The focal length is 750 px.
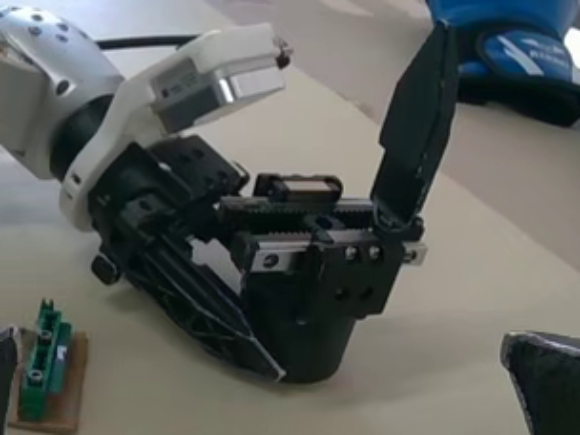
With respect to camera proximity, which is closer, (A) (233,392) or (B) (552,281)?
(A) (233,392)

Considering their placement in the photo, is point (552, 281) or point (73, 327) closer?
point (73, 327)

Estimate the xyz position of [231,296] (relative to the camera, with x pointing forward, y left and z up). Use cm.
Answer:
(29.0, 2.3, -3.1)

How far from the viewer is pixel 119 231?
11.45 inches

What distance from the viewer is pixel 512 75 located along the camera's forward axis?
25.95 inches

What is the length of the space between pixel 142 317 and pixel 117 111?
0.277ft

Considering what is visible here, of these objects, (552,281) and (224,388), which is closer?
(224,388)

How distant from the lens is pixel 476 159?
555mm

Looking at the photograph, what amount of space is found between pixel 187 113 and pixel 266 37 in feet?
0.136

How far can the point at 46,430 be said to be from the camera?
23.9 centimetres

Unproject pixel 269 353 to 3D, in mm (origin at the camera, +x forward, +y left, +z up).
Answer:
(285, 8, -53)

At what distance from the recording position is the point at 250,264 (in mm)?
263

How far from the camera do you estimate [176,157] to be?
0.982ft

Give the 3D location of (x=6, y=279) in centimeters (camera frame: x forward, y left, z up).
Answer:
(30.2, 11.9, -2.6)

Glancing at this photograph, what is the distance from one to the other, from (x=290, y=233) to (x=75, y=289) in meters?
0.100

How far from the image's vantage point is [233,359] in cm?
28.8

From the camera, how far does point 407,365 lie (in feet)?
1.053

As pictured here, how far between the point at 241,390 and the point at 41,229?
0.127 m

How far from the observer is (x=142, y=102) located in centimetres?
28.3

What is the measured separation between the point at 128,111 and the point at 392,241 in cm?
11.1

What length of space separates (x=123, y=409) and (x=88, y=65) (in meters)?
0.147
